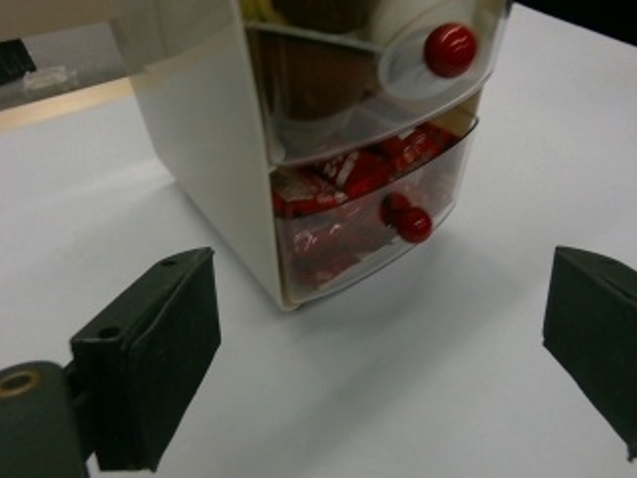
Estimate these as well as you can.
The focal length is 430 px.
Under 30 centimeters from the camera, pixel (419, 455)?
=> Yes.
I'd like the distance from the camera to pixel (217, 245). Tell me briefly.
=> About 26.9 centimeters from the camera.
How far does the camera sit from pixel (504, 451)? Tell me briefly.
=> It's roughly 18.1 centimeters from the lens.
